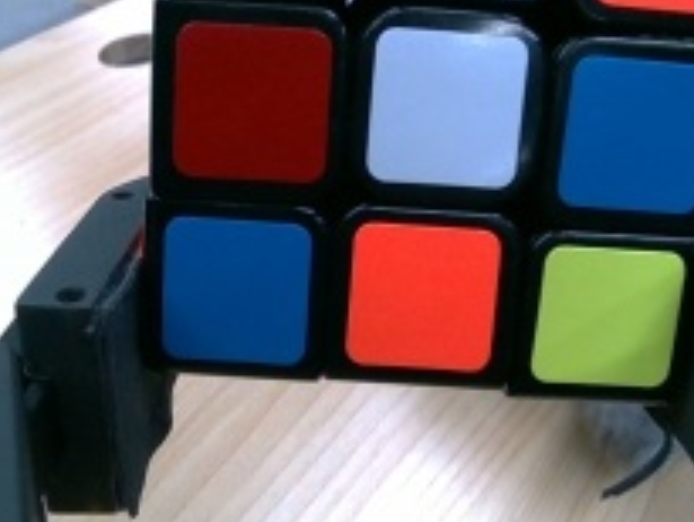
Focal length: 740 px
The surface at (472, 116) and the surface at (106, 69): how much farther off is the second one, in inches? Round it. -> 14
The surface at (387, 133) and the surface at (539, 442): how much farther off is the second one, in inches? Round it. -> 6
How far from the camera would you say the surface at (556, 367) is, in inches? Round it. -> 3
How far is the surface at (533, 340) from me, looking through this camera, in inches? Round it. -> 3
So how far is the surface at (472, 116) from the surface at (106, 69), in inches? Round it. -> 16
